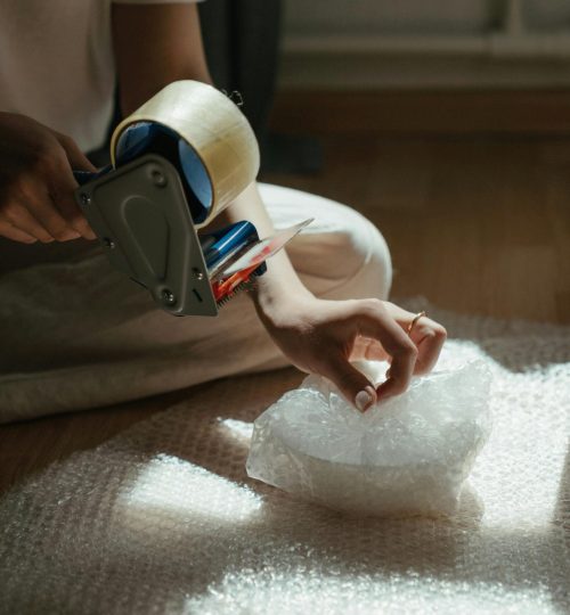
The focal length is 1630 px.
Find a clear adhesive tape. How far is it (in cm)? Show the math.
Position in the image: (204, 136)
Endpoints: (156, 93), (252, 180)
Apparent size = √((252 - 156)² + (180 - 93)²) = 130 px
Actual size ≈ 8.2 cm
Distance from the camera = focal length · actual size / apparent size = 1630 · 8.2 / 130 = 102.8 cm
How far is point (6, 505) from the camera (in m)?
1.246
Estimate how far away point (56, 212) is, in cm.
110.0
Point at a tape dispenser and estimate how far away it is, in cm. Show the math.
Position in the image: (180, 199)
Endpoints: (169, 85), (192, 313)
Apparent size = √((192 - 169)² + (313 - 85)²) = 229 px
Actual size ≈ 14.7 cm
Distance from the camera = focal length · actual size / apparent size = 1630 · 14.7 / 229 = 104.6 cm
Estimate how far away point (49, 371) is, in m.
1.400
